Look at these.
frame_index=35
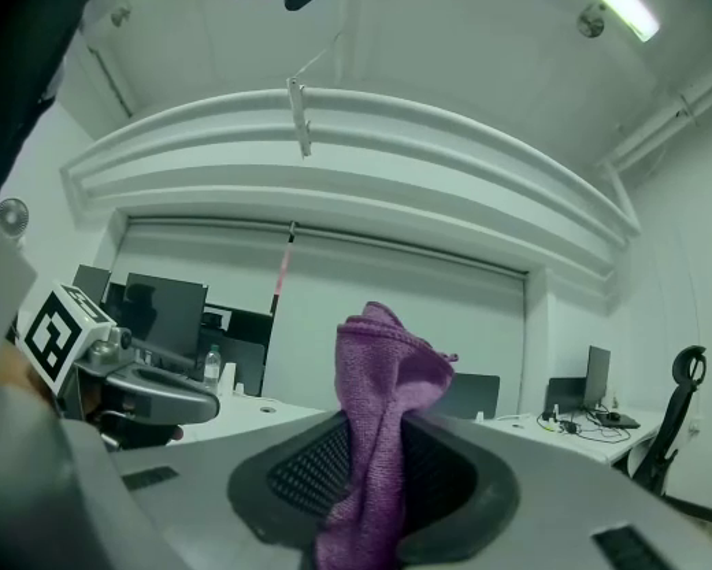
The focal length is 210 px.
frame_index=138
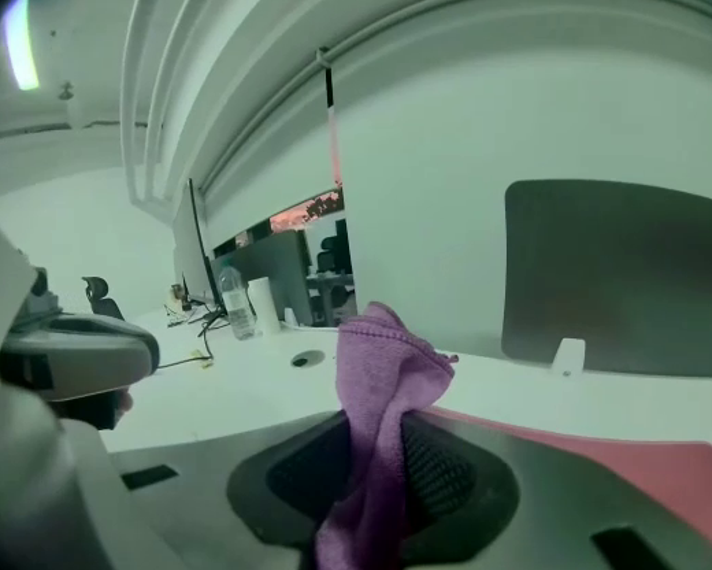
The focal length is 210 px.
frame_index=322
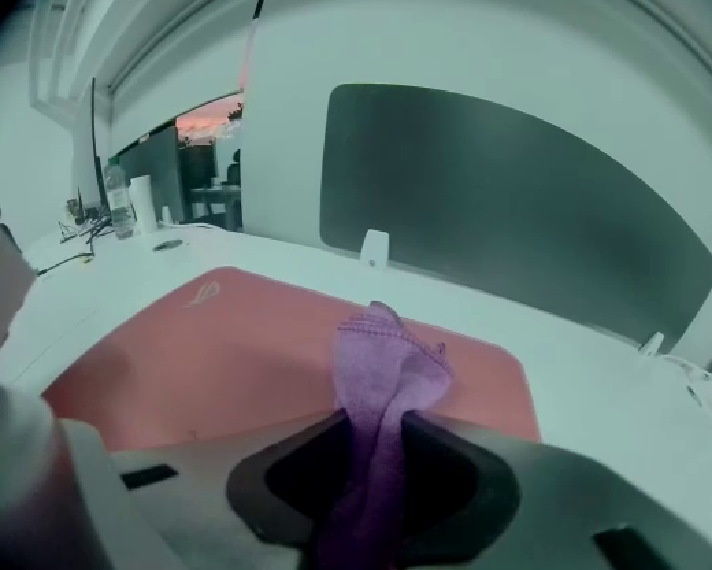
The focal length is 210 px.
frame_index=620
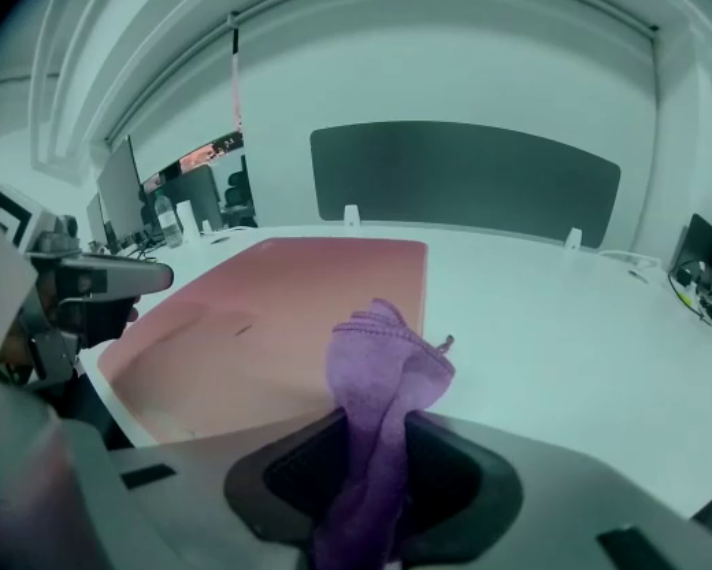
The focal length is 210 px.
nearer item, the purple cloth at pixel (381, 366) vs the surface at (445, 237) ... the purple cloth at pixel (381, 366)
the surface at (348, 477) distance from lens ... 3 inches
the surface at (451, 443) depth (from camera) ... 2 inches
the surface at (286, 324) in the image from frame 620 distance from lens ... 8 inches
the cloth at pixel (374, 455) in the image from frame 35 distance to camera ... 3 inches
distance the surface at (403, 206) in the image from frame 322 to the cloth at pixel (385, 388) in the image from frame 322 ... 9 inches
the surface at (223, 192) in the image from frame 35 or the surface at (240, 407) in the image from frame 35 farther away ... the surface at (223, 192) in the image from frame 35
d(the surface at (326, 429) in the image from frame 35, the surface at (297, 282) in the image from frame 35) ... 49 inches
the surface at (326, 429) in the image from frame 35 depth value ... 3 inches
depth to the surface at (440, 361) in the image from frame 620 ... 4 inches
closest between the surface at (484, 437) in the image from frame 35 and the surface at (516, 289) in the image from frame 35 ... the surface at (484, 437) in the image from frame 35
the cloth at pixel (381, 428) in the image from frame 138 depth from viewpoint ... 3 inches
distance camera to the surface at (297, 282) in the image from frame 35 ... 50 inches
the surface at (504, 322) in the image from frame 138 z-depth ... 9 inches
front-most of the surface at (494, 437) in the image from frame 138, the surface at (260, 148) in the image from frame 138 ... the surface at (494, 437) in the image from frame 138
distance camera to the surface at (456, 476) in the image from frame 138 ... 2 inches
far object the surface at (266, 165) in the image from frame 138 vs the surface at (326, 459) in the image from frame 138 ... the surface at (266, 165) in the image from frame 138
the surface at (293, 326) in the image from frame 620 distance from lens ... 8 inches
